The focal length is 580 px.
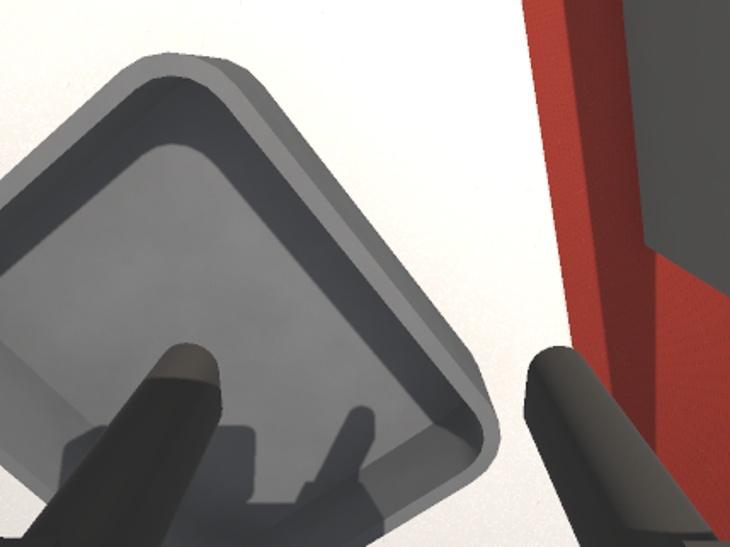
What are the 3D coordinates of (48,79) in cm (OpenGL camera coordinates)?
(-13.8, 8.5, -25.9)

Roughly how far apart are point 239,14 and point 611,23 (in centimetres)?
84.4

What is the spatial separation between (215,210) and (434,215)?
0.104 metres

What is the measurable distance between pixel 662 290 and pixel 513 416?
0.879 m

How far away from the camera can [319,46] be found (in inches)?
9.98

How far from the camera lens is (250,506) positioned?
330 mm

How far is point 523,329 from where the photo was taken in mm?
296

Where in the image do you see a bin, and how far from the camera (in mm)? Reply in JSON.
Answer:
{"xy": [233, 278], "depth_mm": 285}

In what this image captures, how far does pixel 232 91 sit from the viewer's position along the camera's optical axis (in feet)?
0.690

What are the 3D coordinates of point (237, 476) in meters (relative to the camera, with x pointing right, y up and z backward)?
(-0.071, -0.113, -0.323)

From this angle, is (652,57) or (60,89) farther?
(652,57)

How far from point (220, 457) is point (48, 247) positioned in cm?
14.0

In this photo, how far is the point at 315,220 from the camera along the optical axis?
0.903 ft

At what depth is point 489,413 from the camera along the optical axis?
0.253 meters

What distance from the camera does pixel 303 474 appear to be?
322 mm

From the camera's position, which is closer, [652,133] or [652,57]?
[652,57]

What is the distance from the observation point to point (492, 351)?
300mm
